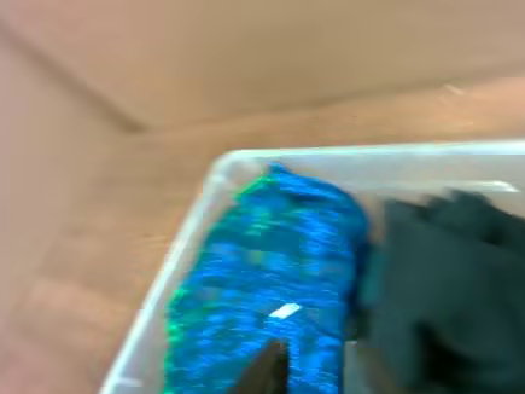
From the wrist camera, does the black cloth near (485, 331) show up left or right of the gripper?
Right
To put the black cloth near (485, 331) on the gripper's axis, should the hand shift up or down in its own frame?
Down
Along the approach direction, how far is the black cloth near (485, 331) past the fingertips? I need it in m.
0.102 m
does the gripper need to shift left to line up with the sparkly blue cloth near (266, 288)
Yes
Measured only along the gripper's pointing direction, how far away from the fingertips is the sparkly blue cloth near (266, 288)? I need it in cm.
19.0 cm
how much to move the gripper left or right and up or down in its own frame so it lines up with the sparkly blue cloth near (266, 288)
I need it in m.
Left 0.041 m, then down 0.112 m
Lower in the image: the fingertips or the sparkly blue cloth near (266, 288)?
The fingertips
